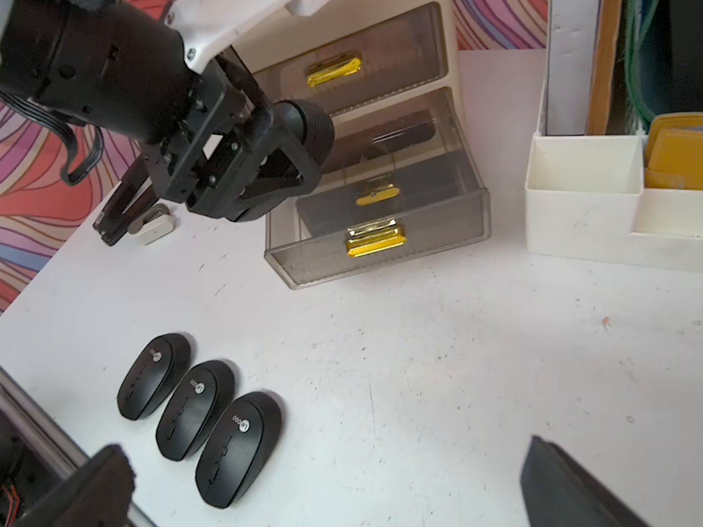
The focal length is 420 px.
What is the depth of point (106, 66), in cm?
18.7
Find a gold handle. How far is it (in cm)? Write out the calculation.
Pixel: (342, 65)
Edge pixels: (306, 78), (361, 59)
Apparent size = √((361 - 306)² + (78 - 59)²) = 58 px
Real size ≈ 5.2 cm
Distance = focal length × real size / apparent size = 420 × 5.2 / 58 = 37.7 cm
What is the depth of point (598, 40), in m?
0.341
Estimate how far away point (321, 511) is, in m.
0.356
